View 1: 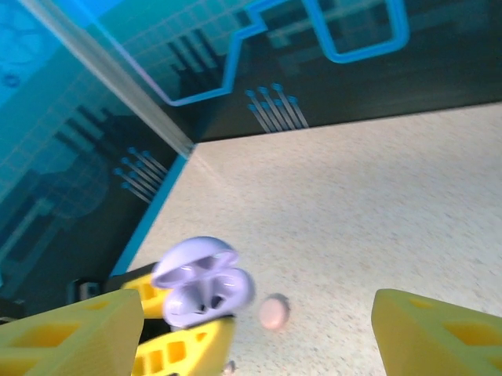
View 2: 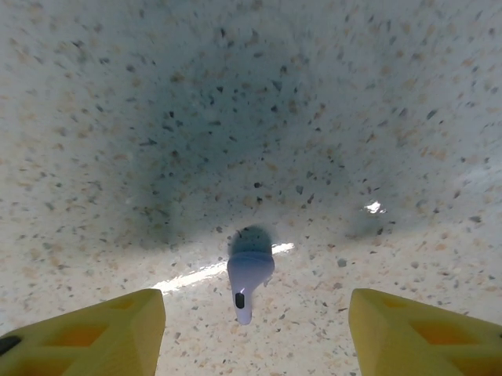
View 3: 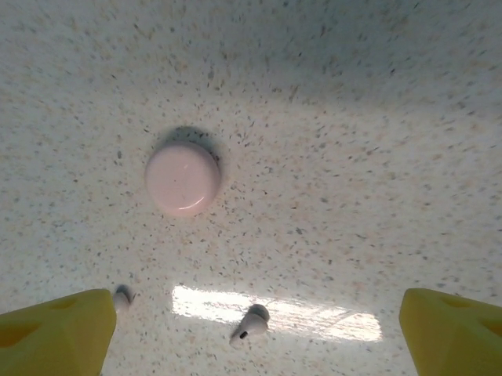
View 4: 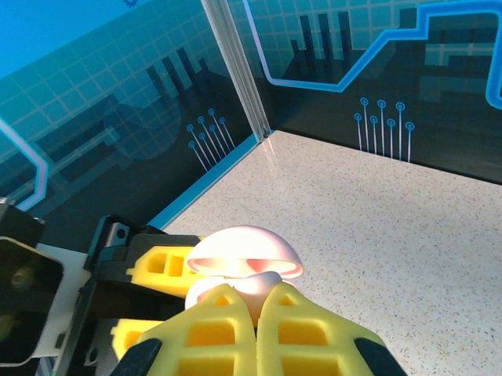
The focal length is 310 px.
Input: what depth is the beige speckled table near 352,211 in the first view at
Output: 20.9 inches
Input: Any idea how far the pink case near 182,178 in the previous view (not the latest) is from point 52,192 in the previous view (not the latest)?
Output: 4.5 inches
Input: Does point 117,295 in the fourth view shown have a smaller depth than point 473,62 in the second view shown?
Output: no
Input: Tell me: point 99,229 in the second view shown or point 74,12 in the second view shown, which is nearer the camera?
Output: point 74,12 in the second view shown
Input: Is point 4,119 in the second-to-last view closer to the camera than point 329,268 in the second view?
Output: no
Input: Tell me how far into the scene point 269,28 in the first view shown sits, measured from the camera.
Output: 21.5 inches
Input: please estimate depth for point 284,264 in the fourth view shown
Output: 4.7 inches
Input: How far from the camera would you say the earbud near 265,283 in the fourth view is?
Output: 3.4 inches
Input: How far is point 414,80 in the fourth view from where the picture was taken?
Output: 20.3 inches
